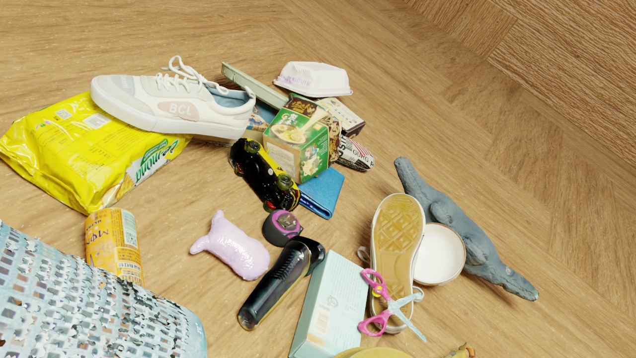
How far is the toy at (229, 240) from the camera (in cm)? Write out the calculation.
Edge pixels: (210, 226), (268, 269)
True span: about 10.0 cm
Span in the image = sqrt((268 - 210)^2 + (269 - 226)^2) = 72 px
Focal length: about 460 px
Distance = focal length * true span / span in the image = 460 * 10.0 / 72 = 63.9 cm
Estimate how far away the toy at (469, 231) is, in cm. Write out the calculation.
Edge pixels: (398, 157), (528, 300)
True span: about 37.2 cm
Span in the image = sqrt((528 - 398)^2 + (300 - 157)^2) = 193 px
Distance = focal length * true span / span in the image = 460 * 37.2 / 193 = 88.7 cm
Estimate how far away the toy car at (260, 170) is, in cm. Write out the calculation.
Edge pixels: (234, 142), (293, 210)
True span: about 15.0 cm
Span in the image = sqrt((293 - 234)^2 + (210 - 142)^2) = 90 px
Distance = focal length * true span / span in the image = 460 * 15.0 / 90 = 76.7 cm
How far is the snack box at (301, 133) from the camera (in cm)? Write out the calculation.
Edge pixels: (281, 108), (336, 160)
True span: about 13.1 cm
Span in the image = sqrt((336 - 281)^2 + (160 - 108)^2) = 76 px
Distance = focal length * true span / span in the image = 460 * 13.1 / 76 = 79.3 cm
